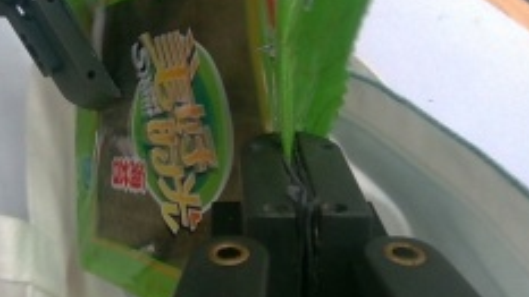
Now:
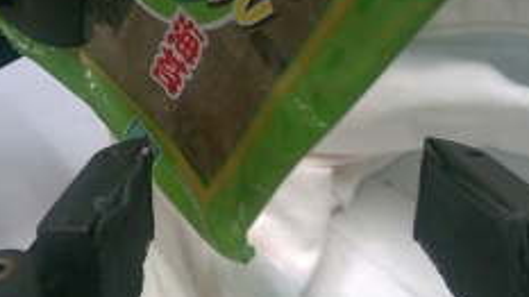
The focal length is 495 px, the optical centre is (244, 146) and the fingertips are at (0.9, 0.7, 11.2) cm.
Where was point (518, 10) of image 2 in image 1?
[364, 113]
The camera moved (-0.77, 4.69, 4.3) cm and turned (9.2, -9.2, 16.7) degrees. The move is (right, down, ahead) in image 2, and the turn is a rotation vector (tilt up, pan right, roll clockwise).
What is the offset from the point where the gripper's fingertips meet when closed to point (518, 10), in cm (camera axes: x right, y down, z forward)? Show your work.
Same point in image 1: (364, 113)
Lens distortion: small
Corrected for the turn = (364, 113) rotated by (-9.2, 9.2, -16.7) degrees = (447, 145)
Parallax in y = 145 − 10 = 135 px
Pixels from centre = 145 − 146 = -1 px
Depth = (focal length × move down − pixels from centre × move ahead) / parallax = (495 × 4.69 − (-1) × 4.3) / 135 = (2321.55 − (-4.3)) / 135 = 2325.85 / 135 = 17.2 cm
Right of the camera = (x − centre x) × depth / focal length = (518 − 244) × 17.2 / 495 = 9.5 cm
Down from the camera = (y − centre y) × depth / focal length = (10 − 146) × 17.2 / 495 = -4.7 cm
Offset = (right, down, depth) − fingertips = (9.5, -4.7, 17.2) − (0.9, 0.7, 11.2) = (8.6, -5.4, 6.0) cm
Between the fingers? no
